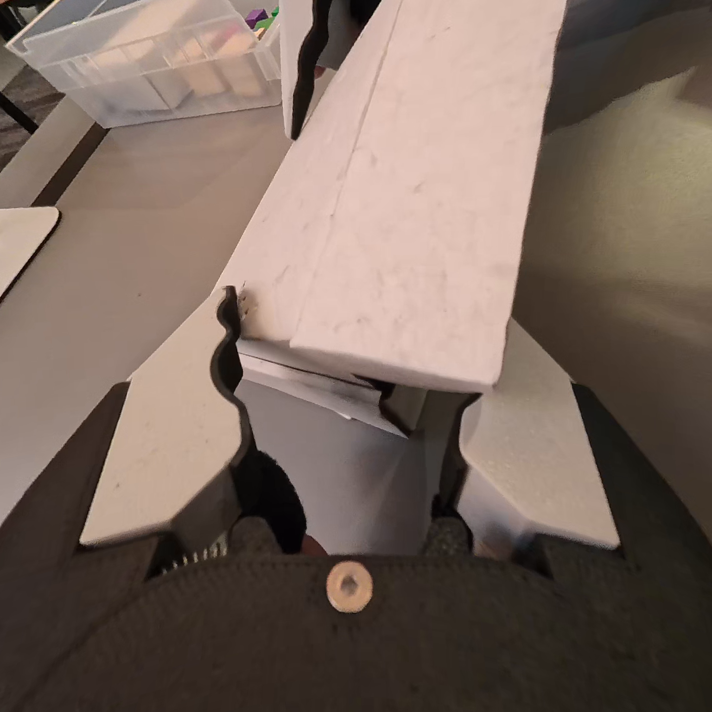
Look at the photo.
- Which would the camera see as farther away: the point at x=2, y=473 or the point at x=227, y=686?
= point at x=2, y=473
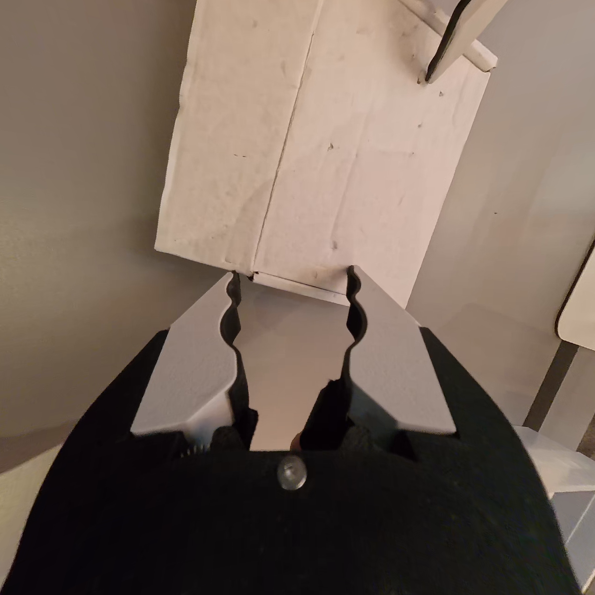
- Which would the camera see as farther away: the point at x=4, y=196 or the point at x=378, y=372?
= point at x=4, y=196
